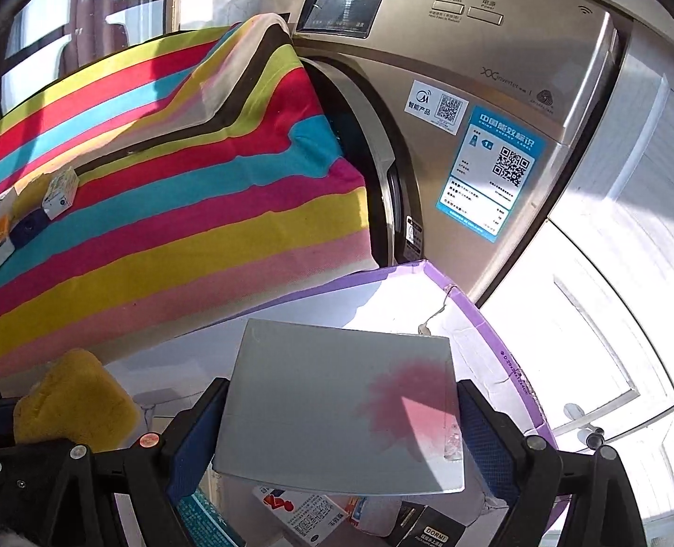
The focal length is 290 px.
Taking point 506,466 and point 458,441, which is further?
point 458,441

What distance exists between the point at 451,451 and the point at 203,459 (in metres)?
0.084

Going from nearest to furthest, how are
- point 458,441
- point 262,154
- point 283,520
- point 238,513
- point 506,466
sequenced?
point 506,466 < point 458,441 < point 283,520 < point 238,513 < point 262,154

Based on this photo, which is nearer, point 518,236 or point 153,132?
point 518,236

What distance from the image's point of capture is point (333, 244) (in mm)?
197

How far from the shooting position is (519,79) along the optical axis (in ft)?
0.494

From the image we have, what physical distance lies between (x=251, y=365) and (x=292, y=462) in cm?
3.9

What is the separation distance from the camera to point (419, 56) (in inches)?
7.94

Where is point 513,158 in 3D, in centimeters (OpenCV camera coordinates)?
(13.8, -9.5, 18.6)

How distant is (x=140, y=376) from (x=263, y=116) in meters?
0.300

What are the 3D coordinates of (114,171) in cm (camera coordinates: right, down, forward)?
(-26.1, -12.6, 25.0)

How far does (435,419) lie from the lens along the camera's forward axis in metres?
0.088

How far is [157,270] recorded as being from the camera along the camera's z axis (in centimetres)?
16.4

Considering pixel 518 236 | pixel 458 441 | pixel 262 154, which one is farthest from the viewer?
pixel 262 154

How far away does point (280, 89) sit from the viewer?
0.262 meters

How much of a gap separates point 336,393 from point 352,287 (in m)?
0.129

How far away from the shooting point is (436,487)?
7.0 cm

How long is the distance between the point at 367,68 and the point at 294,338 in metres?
0.288

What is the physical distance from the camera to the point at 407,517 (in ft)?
0.452

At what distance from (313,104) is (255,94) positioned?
0.094 meters

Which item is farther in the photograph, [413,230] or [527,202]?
[413,230]

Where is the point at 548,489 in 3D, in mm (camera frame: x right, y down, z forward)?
(51, 50, 40)

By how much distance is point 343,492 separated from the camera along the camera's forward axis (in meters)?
0.070
